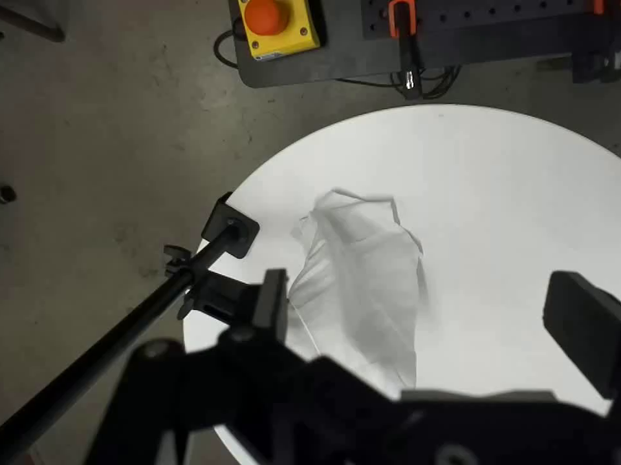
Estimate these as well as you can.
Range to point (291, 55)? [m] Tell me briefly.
0.64m.

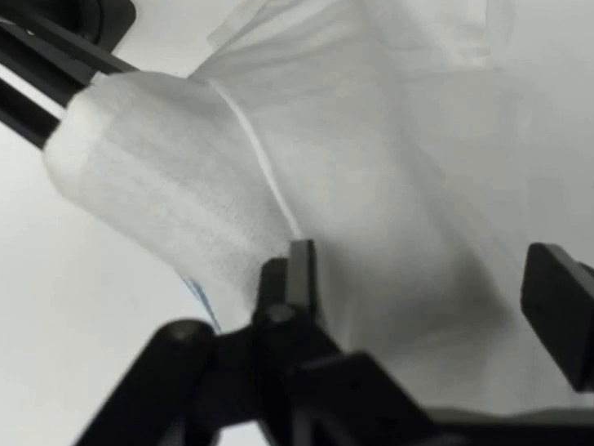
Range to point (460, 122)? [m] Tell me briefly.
0.38m.

